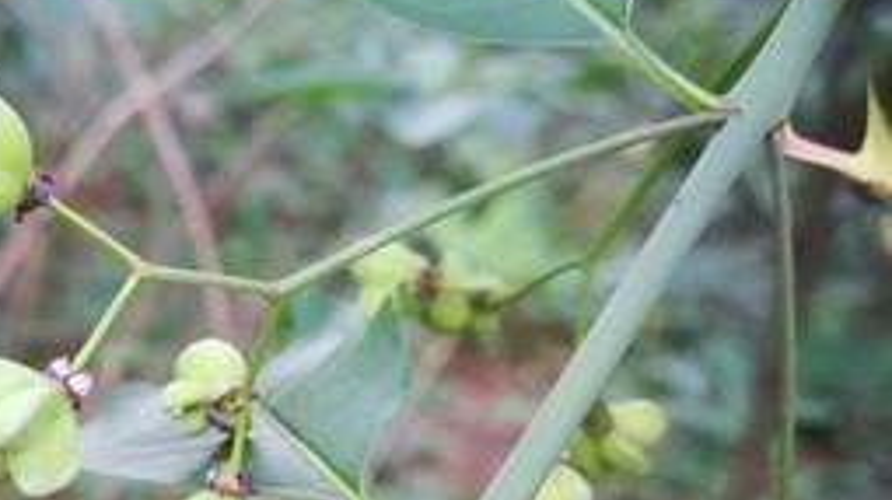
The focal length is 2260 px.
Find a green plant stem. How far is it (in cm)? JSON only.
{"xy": [484, 194], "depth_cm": 15.8}
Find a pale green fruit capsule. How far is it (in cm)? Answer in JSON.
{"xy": [8, 424], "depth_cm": 16.4}
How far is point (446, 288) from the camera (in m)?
0.199
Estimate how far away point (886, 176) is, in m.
0.163
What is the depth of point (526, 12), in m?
0.170
